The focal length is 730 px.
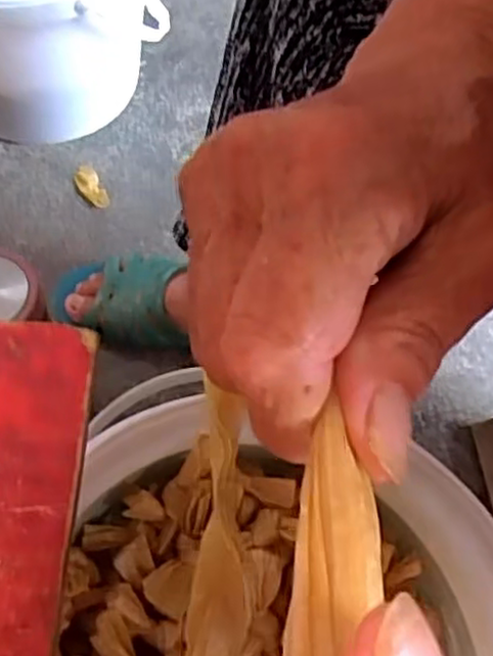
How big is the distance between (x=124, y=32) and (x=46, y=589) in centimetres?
57.2

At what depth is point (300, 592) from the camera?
12.0 centimetres

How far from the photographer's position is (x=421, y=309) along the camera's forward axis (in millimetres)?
150

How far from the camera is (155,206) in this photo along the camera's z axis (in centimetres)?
70.8

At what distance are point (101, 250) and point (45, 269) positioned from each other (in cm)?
5.6

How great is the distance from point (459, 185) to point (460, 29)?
63 millimetres

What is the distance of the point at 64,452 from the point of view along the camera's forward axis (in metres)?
0.164

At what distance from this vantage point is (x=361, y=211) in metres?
0.136

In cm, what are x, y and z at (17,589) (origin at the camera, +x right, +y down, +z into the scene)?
(-4.8, 5.4, 15.1)

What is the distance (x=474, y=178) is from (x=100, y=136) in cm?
63.9

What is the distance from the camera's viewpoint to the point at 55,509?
158 mm

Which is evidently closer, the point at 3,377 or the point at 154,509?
the point at 3,377

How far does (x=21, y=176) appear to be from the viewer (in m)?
0.708

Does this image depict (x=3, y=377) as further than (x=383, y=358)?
Yes

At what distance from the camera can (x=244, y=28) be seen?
38.3 cm

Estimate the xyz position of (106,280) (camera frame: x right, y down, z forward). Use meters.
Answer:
(-0.125, -0.043, 0.639)

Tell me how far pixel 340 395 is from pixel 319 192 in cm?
3.9

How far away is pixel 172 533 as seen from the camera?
1.388 ft

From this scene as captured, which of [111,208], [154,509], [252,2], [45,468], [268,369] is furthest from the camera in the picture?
[111,208]

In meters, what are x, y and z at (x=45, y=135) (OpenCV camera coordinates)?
(-0.204, -0.196, 0.711)

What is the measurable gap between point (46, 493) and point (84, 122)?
24.50 inches

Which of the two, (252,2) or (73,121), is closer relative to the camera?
(252,2)

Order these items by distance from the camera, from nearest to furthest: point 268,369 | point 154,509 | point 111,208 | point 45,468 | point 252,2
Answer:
point 268,369, point 45,468, point 252,2, point 154,509, point 111,208
